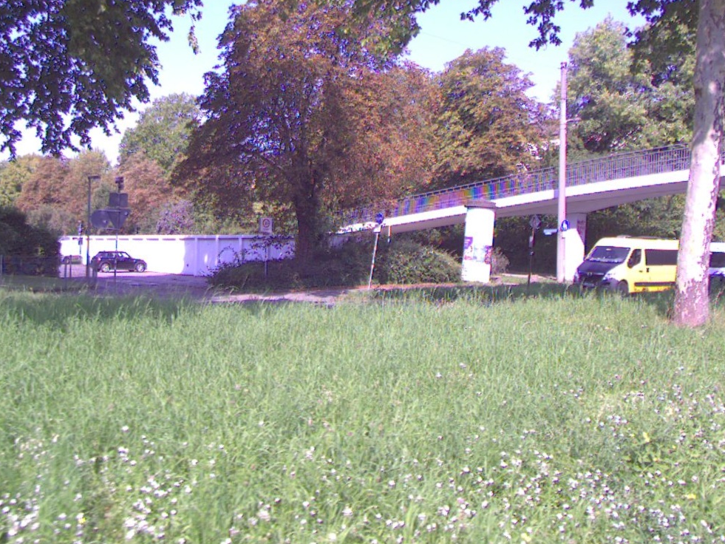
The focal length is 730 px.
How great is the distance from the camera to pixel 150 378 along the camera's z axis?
5.41 m

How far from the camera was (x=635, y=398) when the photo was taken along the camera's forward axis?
5.44 m

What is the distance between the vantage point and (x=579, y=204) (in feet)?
140

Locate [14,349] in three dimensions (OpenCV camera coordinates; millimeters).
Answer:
(-2952, 643, 5853)

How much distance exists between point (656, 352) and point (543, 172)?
1740 inches

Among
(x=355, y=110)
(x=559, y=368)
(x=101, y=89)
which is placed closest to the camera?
(x=559, y=368)

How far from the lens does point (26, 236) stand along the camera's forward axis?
31711mm

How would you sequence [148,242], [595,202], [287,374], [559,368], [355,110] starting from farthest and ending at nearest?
[148,242]
[595,202]
[355,110]
[559,368]
[287,374]

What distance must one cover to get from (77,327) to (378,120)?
975 inches

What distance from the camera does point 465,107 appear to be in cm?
5138

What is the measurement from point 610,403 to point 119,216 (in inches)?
788

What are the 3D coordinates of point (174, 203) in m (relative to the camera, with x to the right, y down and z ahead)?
(-15.83, -5.51, 59.22)

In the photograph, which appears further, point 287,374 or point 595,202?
point 595,202

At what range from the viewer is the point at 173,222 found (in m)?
57.7

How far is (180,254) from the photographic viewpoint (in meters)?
47.0

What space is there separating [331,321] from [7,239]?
27115 mm

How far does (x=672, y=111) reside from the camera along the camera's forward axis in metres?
50.7

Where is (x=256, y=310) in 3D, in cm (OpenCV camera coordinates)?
(-137, 48, 921)

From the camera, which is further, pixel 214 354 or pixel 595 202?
pixel 595 202

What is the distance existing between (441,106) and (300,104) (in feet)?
92.7

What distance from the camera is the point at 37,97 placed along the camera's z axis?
77.3 feet

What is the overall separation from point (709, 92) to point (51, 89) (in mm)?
19178

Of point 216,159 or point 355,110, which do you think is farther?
point 355,110
